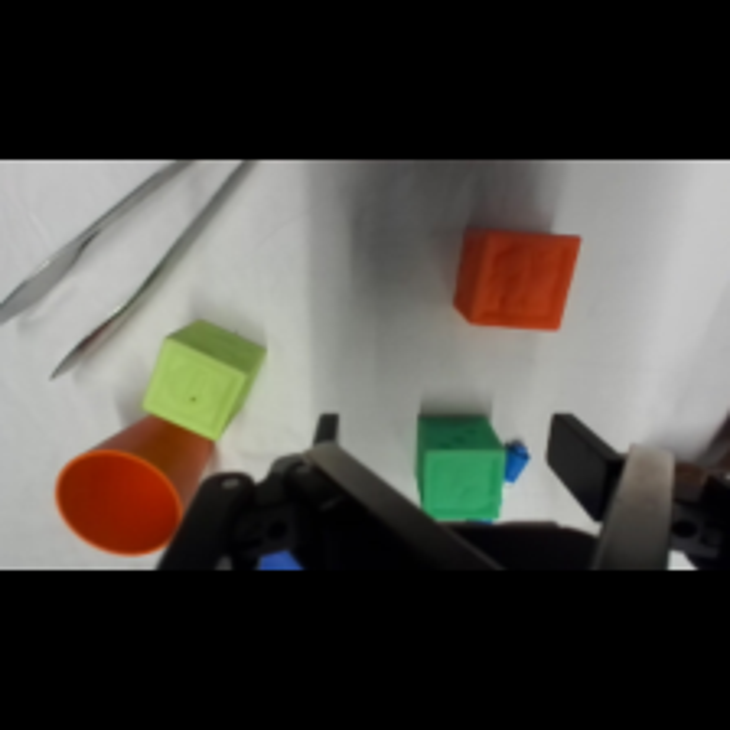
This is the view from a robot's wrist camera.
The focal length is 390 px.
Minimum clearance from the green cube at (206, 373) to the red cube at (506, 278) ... 13.5cm
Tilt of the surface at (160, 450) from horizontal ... 85 degrees
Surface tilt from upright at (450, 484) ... 89 degrees
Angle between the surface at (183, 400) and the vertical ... 85 degrees
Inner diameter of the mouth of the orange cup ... 7.2cm
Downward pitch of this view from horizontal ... 73 degrees
